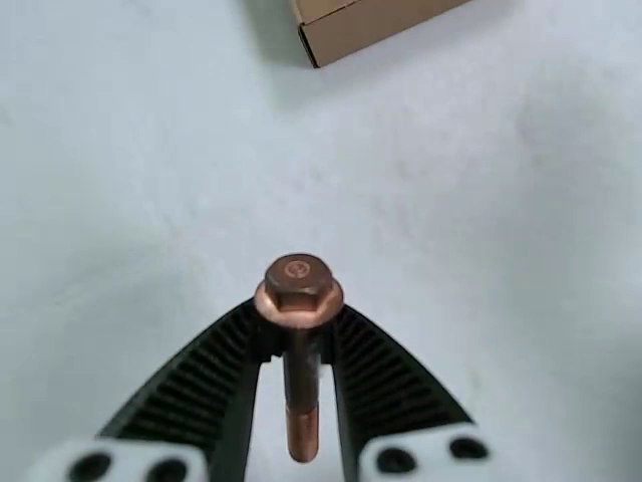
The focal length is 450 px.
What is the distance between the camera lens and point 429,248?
276 mm

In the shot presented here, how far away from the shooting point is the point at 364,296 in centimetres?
28.1

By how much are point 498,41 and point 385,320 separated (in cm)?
18.8

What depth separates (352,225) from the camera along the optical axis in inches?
11.35

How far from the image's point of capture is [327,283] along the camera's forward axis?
0.386 ft

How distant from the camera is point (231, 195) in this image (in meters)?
0.308

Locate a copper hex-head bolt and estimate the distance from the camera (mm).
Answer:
[298,291], 114 mm

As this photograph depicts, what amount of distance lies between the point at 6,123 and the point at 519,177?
0.380m

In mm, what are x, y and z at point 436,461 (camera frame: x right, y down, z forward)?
(18, 35, 72)

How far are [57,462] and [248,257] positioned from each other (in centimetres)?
23.0

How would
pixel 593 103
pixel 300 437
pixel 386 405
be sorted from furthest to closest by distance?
1. pixel 593 103
2. pixel 300 437
3. pixel 386 405

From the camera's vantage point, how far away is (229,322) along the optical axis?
114 mm

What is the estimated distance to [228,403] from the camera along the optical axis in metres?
0.091

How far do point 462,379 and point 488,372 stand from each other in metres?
0.015

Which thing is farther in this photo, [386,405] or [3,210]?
[3,210]

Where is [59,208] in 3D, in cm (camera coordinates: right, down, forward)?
(-19.4, -2.4, 33.6)

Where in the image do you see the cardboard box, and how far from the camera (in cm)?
(371,24), 27.7 cm

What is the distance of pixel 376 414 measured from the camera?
0.089 meters

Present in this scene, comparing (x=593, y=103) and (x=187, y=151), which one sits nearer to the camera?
(x=593, y=103)
